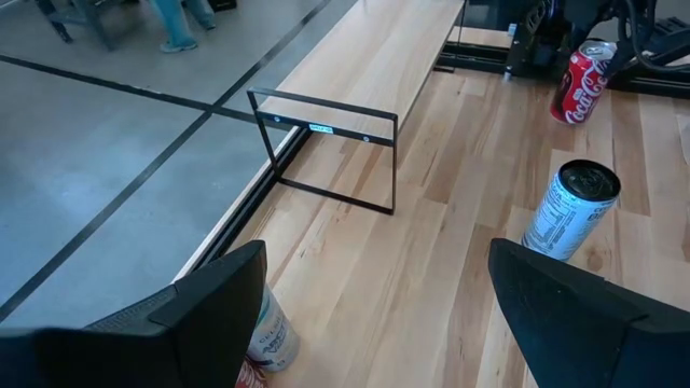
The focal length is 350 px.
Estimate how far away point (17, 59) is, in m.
2.84
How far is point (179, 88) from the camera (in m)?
2.36
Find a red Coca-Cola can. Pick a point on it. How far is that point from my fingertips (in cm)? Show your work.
Where the fingertips would meet: pixel (380, 258), depth: about 11.0 cm
Red Coca-Cola can: pixel (583, 82), depth: about 55.4 cm
Ahead = object depth - fingertip depth = 55.4 - 11.0 = 44.4 cm
Right of the fingertips: about 36.9 cm
Down from the fingertips: about -20.3 cm
Straight-line distance = sqrt(ahead^2 + right^2 + down^2) = sqrt(44.4^2 + 36.9^2 + (-20.3)^2) = 61.2 cm
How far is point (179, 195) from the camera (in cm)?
173.5
